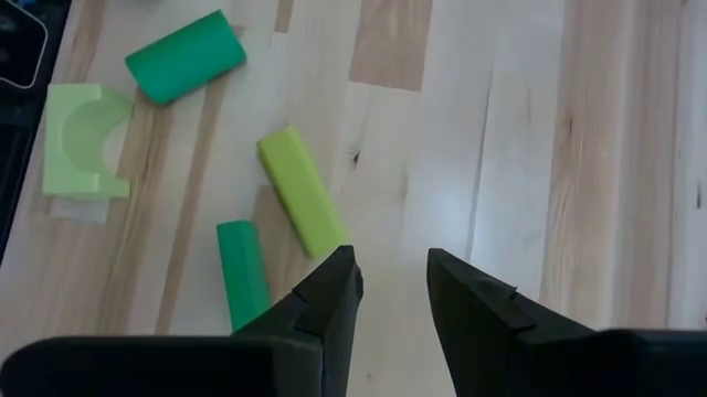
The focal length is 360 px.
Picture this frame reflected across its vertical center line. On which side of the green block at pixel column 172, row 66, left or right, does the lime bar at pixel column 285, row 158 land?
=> Left
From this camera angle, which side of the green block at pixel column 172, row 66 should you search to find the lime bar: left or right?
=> Right
